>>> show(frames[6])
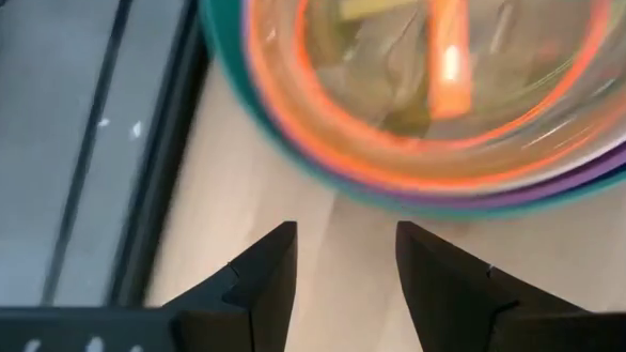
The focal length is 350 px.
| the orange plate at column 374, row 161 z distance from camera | 6 inches. |
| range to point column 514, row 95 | 6 inches. |
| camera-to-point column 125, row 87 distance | 11 inches. |
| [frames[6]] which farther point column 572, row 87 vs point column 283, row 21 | Point column 283, row 21. |
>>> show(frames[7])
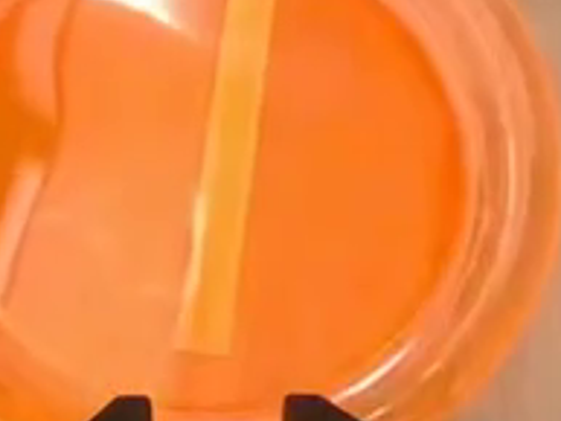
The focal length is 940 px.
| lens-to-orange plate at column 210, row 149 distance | 9 inches. |
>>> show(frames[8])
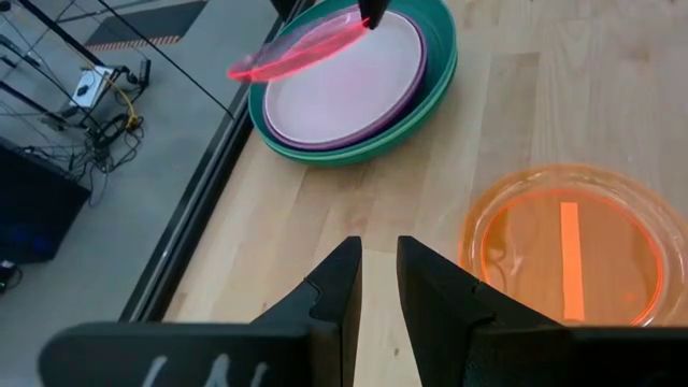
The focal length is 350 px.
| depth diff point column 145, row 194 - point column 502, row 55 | 64 inches. |
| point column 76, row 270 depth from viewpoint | 75 inches. |
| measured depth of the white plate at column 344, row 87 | 16 inches. |
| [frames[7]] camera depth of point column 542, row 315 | 9 inches. |
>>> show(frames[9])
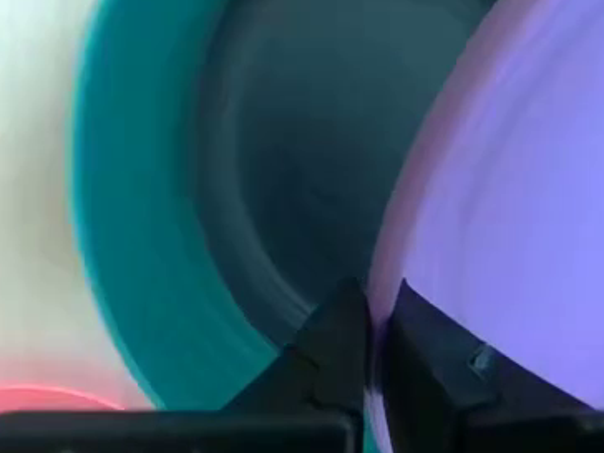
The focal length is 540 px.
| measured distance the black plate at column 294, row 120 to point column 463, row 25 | 3 inches. |
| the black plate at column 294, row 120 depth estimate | 8 inches. |
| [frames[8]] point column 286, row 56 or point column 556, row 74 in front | Point column 286, row 56. |
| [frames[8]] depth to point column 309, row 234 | 15 inches. |
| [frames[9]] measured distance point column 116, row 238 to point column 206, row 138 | 2 inches. |
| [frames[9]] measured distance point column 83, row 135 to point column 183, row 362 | 3 inches. |
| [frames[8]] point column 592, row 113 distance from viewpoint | 13 inches. |
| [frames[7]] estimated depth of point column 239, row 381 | 8 inches. |
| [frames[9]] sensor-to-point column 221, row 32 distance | 7 inches. |
